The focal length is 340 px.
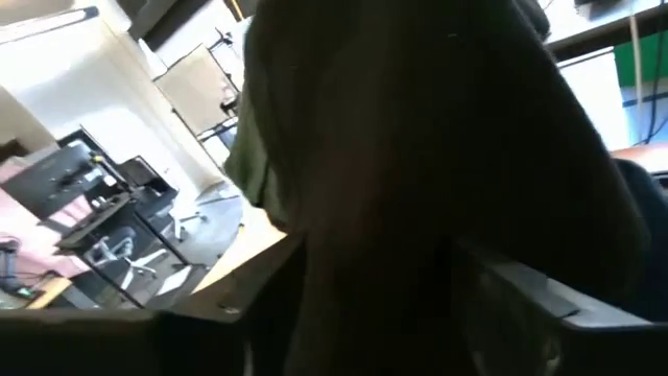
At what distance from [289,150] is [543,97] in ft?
0.263

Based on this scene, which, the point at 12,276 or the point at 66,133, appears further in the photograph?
the point at 66,133

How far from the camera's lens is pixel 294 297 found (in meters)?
0.083

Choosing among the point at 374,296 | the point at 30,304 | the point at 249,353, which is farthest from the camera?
the point at 30,304

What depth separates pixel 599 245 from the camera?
10.2 centimetres

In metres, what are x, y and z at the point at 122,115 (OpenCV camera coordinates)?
(-2.708, -0.963, 4.226)

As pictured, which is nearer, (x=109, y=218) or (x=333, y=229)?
(x=333, y=229)

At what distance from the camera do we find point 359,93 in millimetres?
103

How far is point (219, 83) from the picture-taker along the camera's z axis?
3838 millimetres

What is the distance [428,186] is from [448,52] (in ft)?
0.130

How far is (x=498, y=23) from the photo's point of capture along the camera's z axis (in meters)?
0.099

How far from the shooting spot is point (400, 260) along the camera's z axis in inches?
3.91

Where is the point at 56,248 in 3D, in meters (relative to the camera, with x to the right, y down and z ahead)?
(-1.919, 0.385, 2.286)

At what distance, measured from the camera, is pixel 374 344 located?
3.91 inches

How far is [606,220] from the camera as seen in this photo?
101mm

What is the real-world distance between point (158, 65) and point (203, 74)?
3.811ft

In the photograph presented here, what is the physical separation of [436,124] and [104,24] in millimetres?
5379

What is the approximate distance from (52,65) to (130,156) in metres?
1.260

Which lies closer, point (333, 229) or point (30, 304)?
point (333, 229)

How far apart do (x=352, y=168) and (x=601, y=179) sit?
75 millimetres

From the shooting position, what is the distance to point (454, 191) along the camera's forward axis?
0.101m

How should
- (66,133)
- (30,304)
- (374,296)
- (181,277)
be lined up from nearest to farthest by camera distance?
1. (374,296)
2. (30,304)
3. (181,277)
4. (66,133)

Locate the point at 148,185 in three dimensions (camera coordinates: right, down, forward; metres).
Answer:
(-2.172, -0.073, 3.868)
